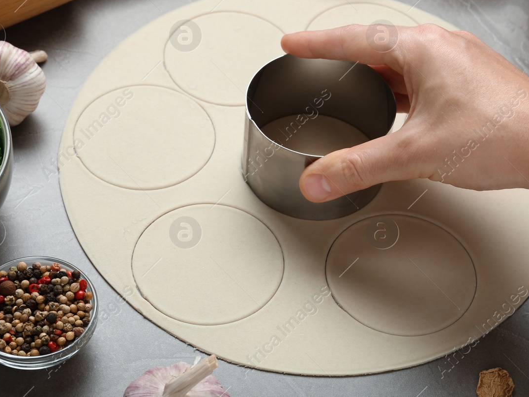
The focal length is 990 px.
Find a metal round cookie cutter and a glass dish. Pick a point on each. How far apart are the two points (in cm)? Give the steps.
Metal round cookie cutter: pixel (306, 105), depth ≈ 58.2 cm
Glass dish: pixel (36, 359), depth ≈ 47.1 cm
Gap in the image plane ≈ 18.1 cm
Depth gap = 58.2 - 47.1 = 11.1 cm
Distance = √(gap in the image plane² + depth gap²) = √(18.1² + 11.1²) = 21.2 cm
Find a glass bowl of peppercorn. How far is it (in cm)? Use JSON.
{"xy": [32, 312], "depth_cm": 48.8}
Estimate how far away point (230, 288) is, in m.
0.522
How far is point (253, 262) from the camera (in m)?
0.531
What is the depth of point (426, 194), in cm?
56.2
